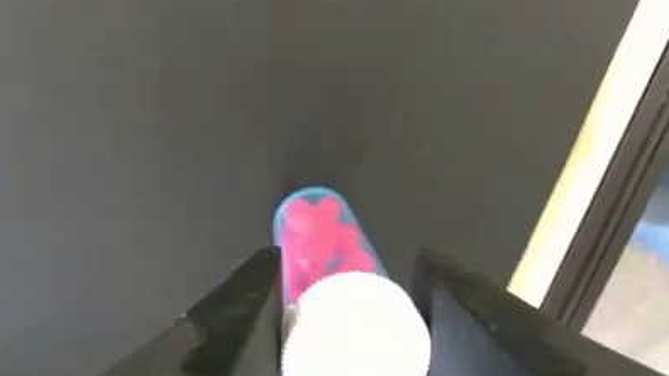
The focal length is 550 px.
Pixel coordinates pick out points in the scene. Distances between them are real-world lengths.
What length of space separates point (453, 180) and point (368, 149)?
0.095ft

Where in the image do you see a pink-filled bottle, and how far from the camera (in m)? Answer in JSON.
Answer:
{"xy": [329, 297], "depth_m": 0.090}

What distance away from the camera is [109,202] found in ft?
0.484

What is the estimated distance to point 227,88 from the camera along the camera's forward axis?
0.472ft

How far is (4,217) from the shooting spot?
0.142m

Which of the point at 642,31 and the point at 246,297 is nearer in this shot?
the point at 246,297

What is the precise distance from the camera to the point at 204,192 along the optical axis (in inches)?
5.99

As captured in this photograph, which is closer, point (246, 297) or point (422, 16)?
point (246, 297)

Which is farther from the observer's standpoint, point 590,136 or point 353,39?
point 590,136

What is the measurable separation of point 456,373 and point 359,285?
0.78 inches

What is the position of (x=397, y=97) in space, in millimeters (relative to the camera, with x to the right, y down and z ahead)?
(17, -25, 155)

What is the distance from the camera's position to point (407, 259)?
6.85 inches

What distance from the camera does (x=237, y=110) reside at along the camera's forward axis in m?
0.147

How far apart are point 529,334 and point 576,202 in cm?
11.8

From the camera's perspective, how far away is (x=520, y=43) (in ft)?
0.518

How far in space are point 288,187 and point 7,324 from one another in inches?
3.57

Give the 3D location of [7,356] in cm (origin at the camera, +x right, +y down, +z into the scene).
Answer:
(-9.7, 5.0, 15.6)

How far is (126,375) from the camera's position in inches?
2.34
